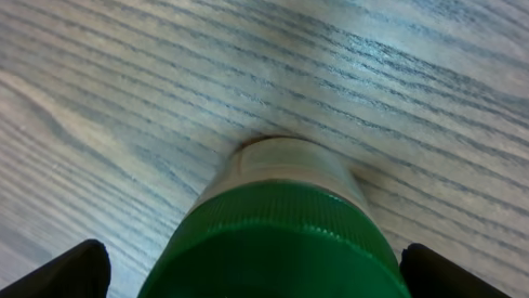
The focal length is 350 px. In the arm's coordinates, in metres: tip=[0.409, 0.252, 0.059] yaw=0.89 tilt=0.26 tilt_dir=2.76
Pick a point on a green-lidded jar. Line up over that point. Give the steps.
Green-lidded jar: at (277, 258)
Spot straight below the gripper: (255, 259)
Error right in the picture ≈ 0.006 m
Error up in the picture ≈ 0.014 m
Picture right, in the arm's axes = (cos(yaw), sin(yaw)) = (cos(0.89), sin(0.89)) = (0.629, 0.777)
Picture up, in the arm's axes = (-sin(yaw), cos(yaw)) = (-0.777, 0.629)
Move = error right × picture right + error up × picture up = 0.006 × (0.629, 0.777) + 0.014 × (-0.777, 0.629) = (-0.007, 0.013) m
New position = tip + move = (0.409, 0.252) + (-0.007, 0.013) = (0.402, 0.265) m
Length of the move = √((-0.007)² + 0.013²) = 0.015 m
Lined up before moving (within 0.02 m)? 0.015 < 0.02, so yes
